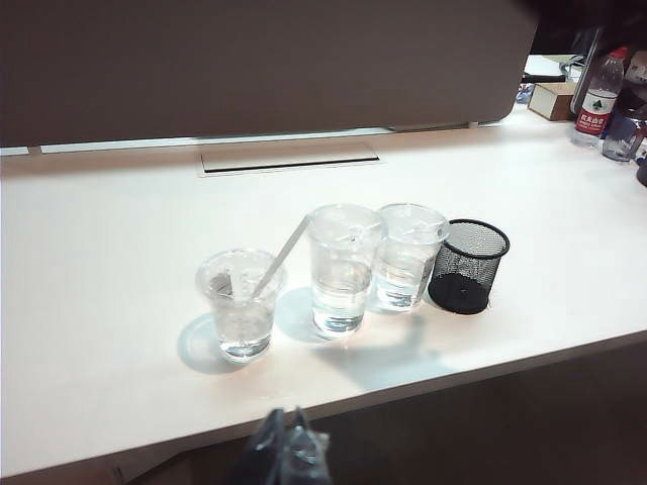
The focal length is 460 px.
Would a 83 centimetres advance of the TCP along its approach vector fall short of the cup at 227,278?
No
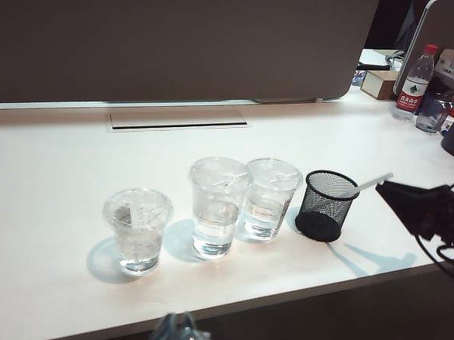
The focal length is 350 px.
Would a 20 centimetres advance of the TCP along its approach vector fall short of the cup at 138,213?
Yes
